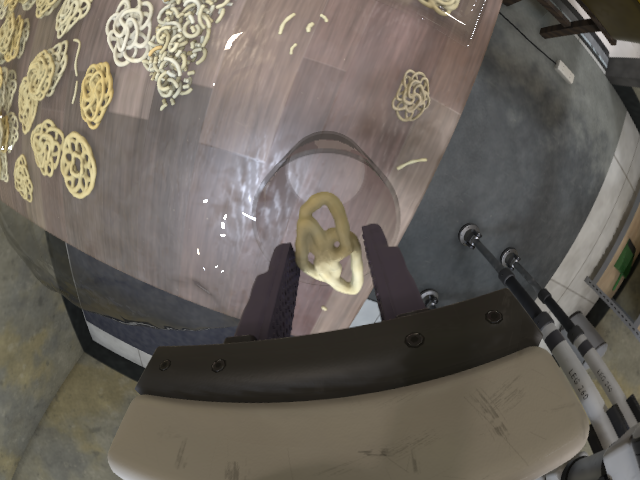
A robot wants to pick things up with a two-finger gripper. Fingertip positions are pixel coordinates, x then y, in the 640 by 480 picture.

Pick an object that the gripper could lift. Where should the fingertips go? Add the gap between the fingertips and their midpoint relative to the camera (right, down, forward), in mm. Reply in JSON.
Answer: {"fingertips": [[388, 84], [435, 109]], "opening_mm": 64, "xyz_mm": [110, -169, 268]}

